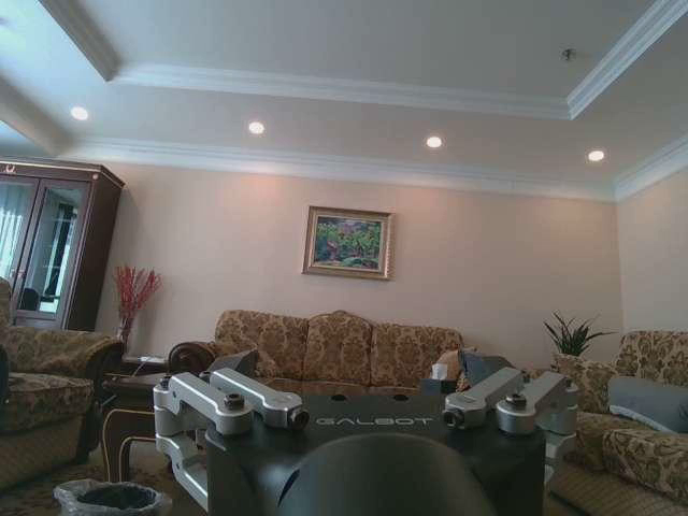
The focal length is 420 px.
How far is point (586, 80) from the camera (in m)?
2.857
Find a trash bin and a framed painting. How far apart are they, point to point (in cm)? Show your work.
Trash bin: at (113, 498), depth ≈ 116.4 cm
Framed painting: at (346, 242), depth ≈ 388.8 cm
Offset across the image ≈ 109.1 cm
Depth offset = 388.8 - 116.4 = 272.4 cm
Distance = sqrt(offset across the image^2 + depth offset^2) = sqrt(109.1^2 + 272.4^2) = 293.4 cm
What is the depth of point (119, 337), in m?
3.408
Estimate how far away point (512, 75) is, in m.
2.887
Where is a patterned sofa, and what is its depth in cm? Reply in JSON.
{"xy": [339, 348], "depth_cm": 338.7}
